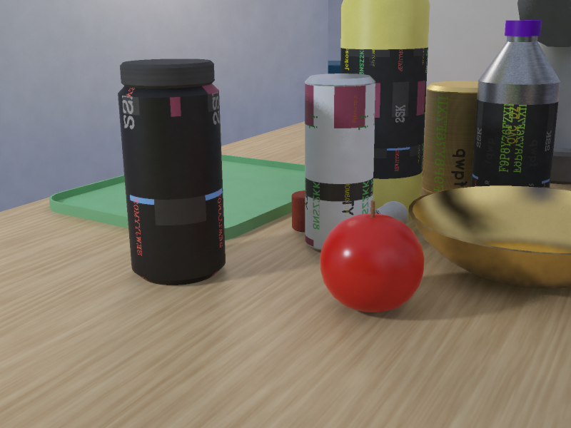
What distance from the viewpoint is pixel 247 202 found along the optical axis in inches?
26.14

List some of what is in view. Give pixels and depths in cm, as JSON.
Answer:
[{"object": "jar", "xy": [173, 169], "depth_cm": 44.3}, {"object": "bottle", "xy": [516, 113], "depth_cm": 58.7}, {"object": "can", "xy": [337, 151], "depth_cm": 50.0}]

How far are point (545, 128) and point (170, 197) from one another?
1.120 feet

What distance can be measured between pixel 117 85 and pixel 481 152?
0.57 meters

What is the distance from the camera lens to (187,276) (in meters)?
0.47

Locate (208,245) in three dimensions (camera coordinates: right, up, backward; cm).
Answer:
(-5.3, -2.1, -46.9)

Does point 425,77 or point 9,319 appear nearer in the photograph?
point 9,319

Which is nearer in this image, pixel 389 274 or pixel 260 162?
pixel 389 274

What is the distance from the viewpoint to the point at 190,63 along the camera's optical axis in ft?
1.43

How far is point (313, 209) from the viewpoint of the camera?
0.52m

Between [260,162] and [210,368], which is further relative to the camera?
[260,162]

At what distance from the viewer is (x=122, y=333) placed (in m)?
0.40

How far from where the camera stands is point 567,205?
54.4 centimetres

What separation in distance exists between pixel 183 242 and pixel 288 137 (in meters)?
0.59

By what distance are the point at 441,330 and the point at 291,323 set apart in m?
0.09

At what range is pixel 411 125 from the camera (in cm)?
58.8

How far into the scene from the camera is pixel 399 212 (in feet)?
1.88

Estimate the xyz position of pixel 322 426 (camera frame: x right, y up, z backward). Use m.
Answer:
(0.017, -0.096, -0.309)
